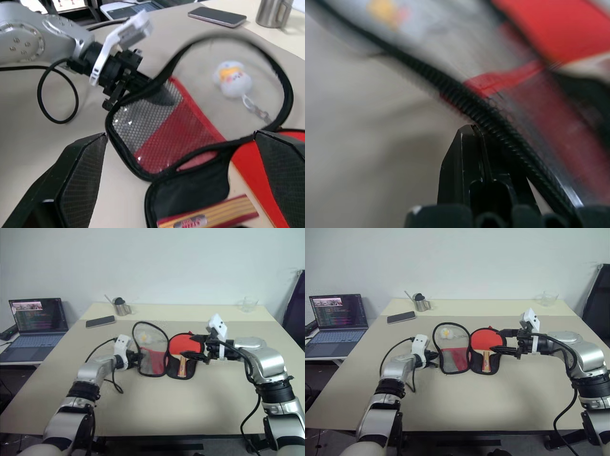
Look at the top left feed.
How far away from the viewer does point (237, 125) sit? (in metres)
0.33 metres
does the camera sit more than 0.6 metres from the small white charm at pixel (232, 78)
No
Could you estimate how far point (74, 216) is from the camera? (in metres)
0.07 metres
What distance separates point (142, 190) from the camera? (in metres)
0.27 metres
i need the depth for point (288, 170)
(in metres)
0.08 metres
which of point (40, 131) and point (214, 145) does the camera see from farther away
Point (40, 131)
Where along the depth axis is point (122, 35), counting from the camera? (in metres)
0.29 metres
